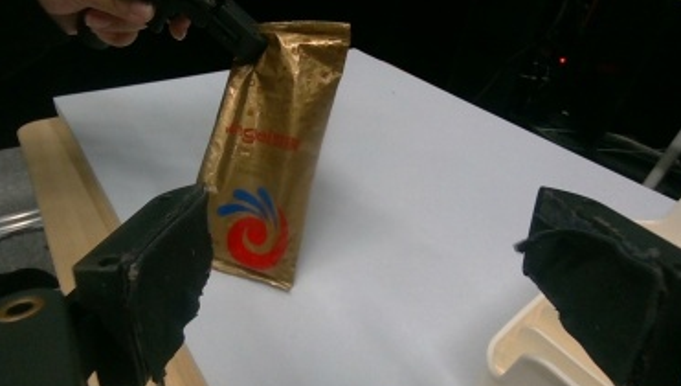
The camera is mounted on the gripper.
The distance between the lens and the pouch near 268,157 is 11.4 inches.
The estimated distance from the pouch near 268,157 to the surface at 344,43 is 3.8 inches.
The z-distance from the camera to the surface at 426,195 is 16.1 inches.
